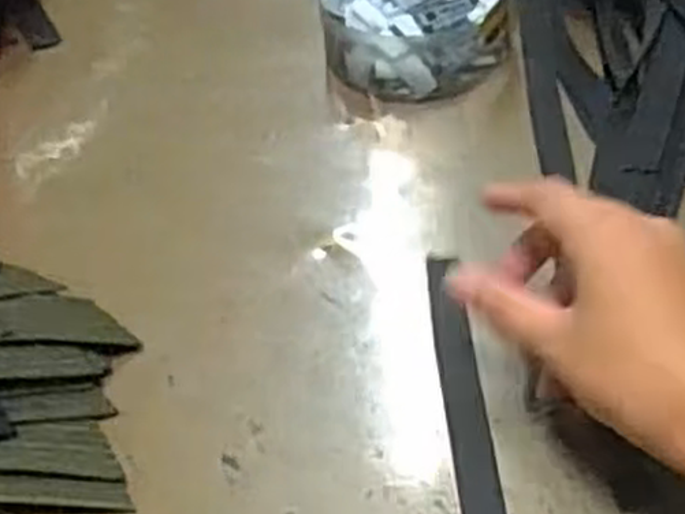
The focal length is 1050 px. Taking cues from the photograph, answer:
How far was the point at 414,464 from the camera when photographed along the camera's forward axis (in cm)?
40.1

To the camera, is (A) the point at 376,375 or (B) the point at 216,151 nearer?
(A) the point at 376,375

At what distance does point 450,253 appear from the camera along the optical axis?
460mm

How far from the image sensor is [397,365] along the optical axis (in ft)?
1.42

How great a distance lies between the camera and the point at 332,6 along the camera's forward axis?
55.2 centimetres

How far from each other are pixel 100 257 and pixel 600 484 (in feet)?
0.81

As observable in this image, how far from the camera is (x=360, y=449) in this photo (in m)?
0.41

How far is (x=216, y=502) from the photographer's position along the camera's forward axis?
1.312 feet

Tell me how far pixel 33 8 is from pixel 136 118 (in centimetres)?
11.4

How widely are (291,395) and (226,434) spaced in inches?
1.20

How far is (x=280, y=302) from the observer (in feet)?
1.53

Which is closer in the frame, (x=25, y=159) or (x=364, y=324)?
(x=364, y=324)

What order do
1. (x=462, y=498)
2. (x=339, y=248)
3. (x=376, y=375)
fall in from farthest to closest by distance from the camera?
(x=339, y=248) > (x=376, y=375) > (x=462, y=498)

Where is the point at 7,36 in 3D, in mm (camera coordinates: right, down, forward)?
(-184, -122, 594)

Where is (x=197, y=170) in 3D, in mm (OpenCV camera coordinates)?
(-71, -43, 528)

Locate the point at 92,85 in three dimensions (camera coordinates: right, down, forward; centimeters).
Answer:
(-13.3, -9.2, 57.4)

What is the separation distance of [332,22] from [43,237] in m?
0.18

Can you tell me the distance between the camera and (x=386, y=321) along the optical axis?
0.45 m

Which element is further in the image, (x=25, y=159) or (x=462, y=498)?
(x=25, y=159)

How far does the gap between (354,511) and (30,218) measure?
0.22 m

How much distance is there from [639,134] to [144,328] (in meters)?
0.25

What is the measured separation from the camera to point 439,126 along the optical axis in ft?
1.73

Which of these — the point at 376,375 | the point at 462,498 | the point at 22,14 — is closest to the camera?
the point at 462,498
